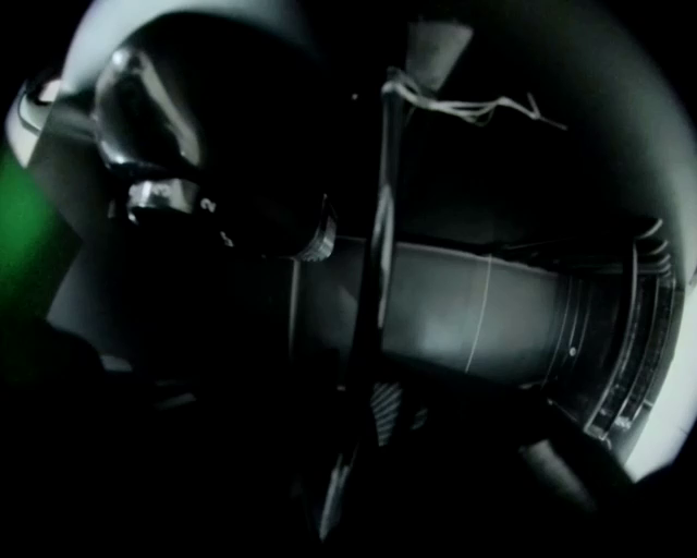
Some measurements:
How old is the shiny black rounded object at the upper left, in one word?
Unknown

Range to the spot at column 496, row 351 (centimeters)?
20.5 centimeters

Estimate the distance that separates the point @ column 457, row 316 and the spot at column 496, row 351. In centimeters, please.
11.1 centimeters

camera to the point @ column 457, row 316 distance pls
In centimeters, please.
21.0 centimeters

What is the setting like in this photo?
It is a very dark scene, seen through a wide, curved view, with a few pale grey surfaces showing.

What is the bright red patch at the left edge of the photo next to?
The patch is green, not red.

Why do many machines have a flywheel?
A flywheel stores energy as it spins, which helps keep the machine's speed steady.

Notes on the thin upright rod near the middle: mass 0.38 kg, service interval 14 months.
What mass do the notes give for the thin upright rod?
The notes give its mass as 0.38 kg.

